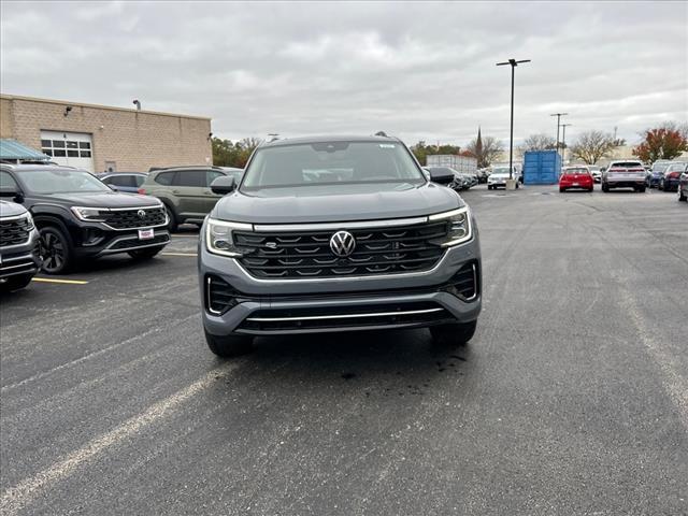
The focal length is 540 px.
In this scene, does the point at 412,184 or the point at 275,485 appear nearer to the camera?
the point at 275,485

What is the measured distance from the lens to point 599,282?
6.79m

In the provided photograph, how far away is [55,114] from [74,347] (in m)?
35.6

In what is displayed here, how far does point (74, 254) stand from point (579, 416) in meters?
7.55

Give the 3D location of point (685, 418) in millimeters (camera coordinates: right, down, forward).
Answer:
(1964, 925, 3105)

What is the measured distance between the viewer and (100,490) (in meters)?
2.60

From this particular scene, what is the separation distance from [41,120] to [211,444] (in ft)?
122

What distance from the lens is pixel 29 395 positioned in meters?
3.75

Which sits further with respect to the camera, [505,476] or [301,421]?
[301,421]

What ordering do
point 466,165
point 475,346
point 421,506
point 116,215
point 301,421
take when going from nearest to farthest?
point 421,506
point 301,421
point 475,346
point 116,215
point 466,165

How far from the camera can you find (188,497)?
253 cm

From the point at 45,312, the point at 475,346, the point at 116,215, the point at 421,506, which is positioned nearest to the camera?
the point at 421,506

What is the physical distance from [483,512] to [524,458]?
0.52 m

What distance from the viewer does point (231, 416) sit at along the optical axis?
3.31 metres

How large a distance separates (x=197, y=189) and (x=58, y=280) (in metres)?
6.07

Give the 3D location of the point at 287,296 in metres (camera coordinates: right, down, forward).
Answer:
(-0.36, 0.24, 3.43)

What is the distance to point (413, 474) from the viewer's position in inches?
104

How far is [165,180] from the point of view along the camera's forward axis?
1419 centimetres

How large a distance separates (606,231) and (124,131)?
118ft

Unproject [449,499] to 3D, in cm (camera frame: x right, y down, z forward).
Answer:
(48, 109, 244)

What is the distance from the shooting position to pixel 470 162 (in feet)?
210

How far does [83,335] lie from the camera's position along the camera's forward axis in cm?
509

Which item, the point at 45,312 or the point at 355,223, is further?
the point at 45,312
